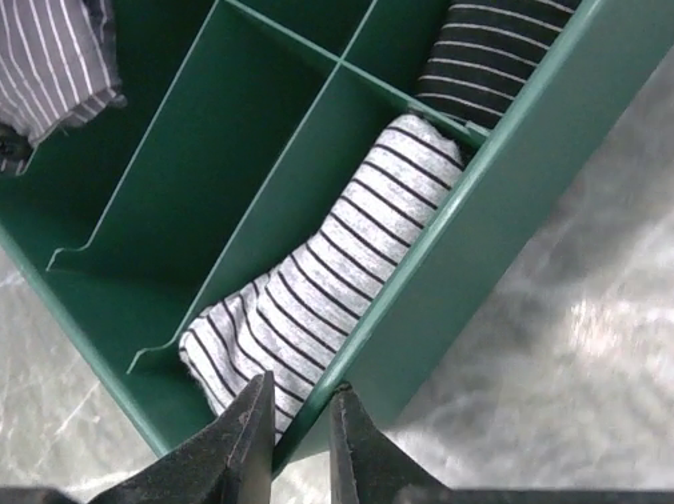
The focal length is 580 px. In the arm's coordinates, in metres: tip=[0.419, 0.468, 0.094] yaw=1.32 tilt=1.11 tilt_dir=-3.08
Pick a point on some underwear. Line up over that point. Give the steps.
Underwear: pixel (323, 280)
Spot straight below the gripper: (395, 393)
Offset right in the image ~ -0.003 m
Offset up in the image ~ 0.031 m
Image right, in the arm's axes = (cos(yaw), sin(yaw)) = (cos(1.32), sin(1.32)) = (0.248, 0.969)
Image up, in the arm's axes = (-sin(yaw), cos(yaw)) = (-0.969, 0.248)
Move = offset right * image right + offset up * image up = -0.003 * (0.248, 0.969) + 0.031 * (-0.969, 0.248) = (-0.031, 0.005) m
New position = tip + move = (0.419, 0.468) + (-0.031, 0.005) = (0.388, 0.473) m
Distance to move = sqrt((-0.031)**2 + 0.005**2) = 0.031 m
Lined up to begin with (within 0.02 m)? 0.031 >= 0.02, so no
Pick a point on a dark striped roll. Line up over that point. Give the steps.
Dark striped roll: pixel (497, 54)
Spot straight below the gripper: (395, 393)
Offset right in the image ~ 0.046 m
Offset up in the image ~ 0.094 m
Image right, in the arm's axes = (cos(yaw), sin(yaw)) = (cos(1.32), sin(1.32)) = (0.248, 0.969)
Image up, in the arm's axes = (-sin(yaw), cos(yaw)) = (-0.969, 0.248)
Move = offset right * image right + offset up * image up = 0.046 * (0.248, 0.969) + 0.094 * (-0.969, 0.248) = (-0.080, 0.068) m
New position = tip + move = (0.419, 0.468) + (-0.080, 0.068) = (0.339, 0.536) m
Distance to move = sqrt((-0.080)**2 + 0.068**2) = 0.105 m
Lined up to begin with (within 0.02 m)? 0.105 >= 0.02, so no
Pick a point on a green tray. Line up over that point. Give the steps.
Green tray: pixel (537, 147)
Spot straight below the gripper: (395, 393)
Offset right in the image ~ 0.055 m
Offset up in the image ~ 0.062 m
Image right, in the arm's axes = (cos(yaw), sin(yaw)) = (cos(1.32), sin(1.32)) = (0.248, 0.969)
Image up, in the arm's axes = (-sin(yaw), cos(yaw)) = (-0.969, 0.248)
Move = offset right * image right + offset up * image up = 0.055 * (0.248, 0.969) + 0.062 * (-0.969, 0.248) = (-0.046, 0.069) m
New position = tip + move = (0.419, 0.468) + (-0.046, 0.069) = (0.373, 0.537) m
Distance to move = sqrt((-0.046)**2 + 0.069**2) = 0.083 m
Lined up to begin with (within 0.02 m)? 0.083 >= 0.02, so no
